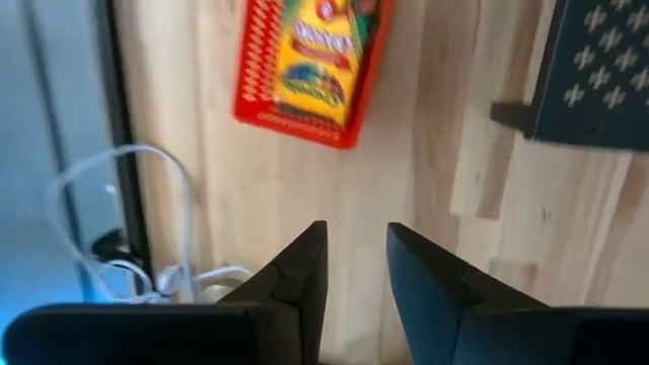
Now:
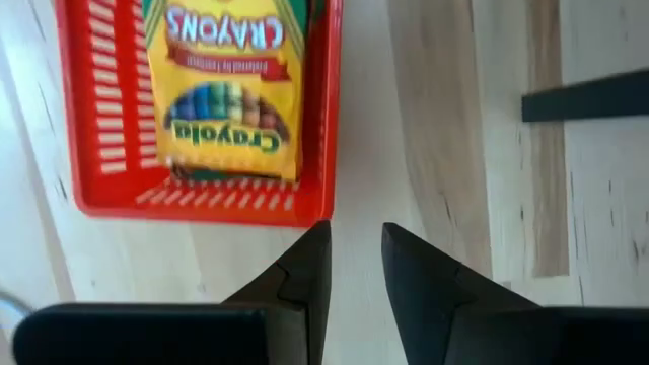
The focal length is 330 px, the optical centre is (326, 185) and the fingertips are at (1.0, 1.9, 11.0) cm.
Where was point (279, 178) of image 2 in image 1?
[334, 122]
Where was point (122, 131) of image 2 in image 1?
[256, 77]
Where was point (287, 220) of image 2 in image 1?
[334, 144]
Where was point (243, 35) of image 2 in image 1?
[331, 42]
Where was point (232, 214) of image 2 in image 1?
[306, 135]
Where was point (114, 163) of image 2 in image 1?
[249, 94]
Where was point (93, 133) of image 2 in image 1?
[243, 75]
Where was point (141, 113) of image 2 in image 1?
[268, 70]
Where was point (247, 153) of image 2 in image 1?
[320, 105]
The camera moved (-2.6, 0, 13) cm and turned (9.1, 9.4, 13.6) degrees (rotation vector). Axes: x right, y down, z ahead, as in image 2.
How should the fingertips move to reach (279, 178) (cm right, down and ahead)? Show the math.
In image 1: (334, 122)
Lens distortion: small
Without the rotation = (334, 122) rotated by (-9.1, -9.4, -13.6) degrees = (271, 181)
Disparity in x = 271 - 279 = -8 px, too small to triangulate
Depth by eye ≈ 16.2 cm
Right of the camera = (x - centre x) × depth / focal length = (279 - 326) × 16.2 / 330 = -2.3 cm
Down from the camera = (y - centre y) × depth / focal length = (178 - 185) × 16.2 / 330 = -0.3 cm
Offset = (right, down, depth) - fingertips = (-2.3, -0.3, 16.2) - (1.0, 1.9, 11.0) = (-3.3, -2.2, 5.2) cm
Between the fingers? no
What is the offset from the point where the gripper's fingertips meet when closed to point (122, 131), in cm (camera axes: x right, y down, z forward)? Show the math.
In image 1: (256, 77)
Lens distortion: small
Without the rotation = (256, 77) rotated by (-9.1, -9.4, -13.6) degrees = (183, 154)
Disparity in x = 183 - 122 = 61 px
Pixels from centre = 183 - 326 = -143 px
Depth = (focal length × move right - pixels from centre × move ahead) / disparity = (330 × (-2.6) - (-143) × 13) / 61 = (-858 - (-1859)) / 61 = 1001 / 61 = 16.4 cm
Right of the camera ≈ -10.3 cm
Down from the camera ≈ -2.7 cm
Offset = (right, down, depth) - fingertips = (-10.3, -2.7, 16.4) - (1.0, 1.9, 11.0) = (-11.3, -4.6, 5.4) cm
Between the fingers? no
